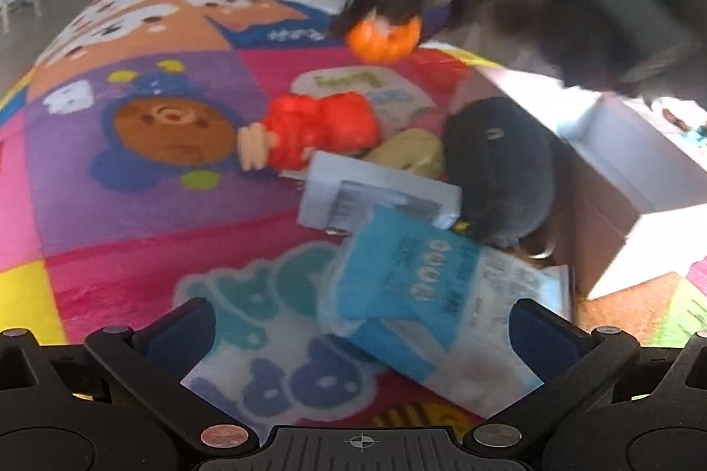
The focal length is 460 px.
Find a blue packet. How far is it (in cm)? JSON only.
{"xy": [414, 295], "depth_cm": 17.7}
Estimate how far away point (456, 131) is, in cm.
26.6
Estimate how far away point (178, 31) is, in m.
0.402
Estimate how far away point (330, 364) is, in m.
0.190
